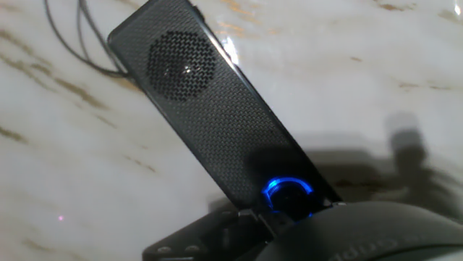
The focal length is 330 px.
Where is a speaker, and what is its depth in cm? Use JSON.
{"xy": [164, 44], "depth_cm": 22.5}
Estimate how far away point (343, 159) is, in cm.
26.9
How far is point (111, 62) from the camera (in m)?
0.27
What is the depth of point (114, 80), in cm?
27.3
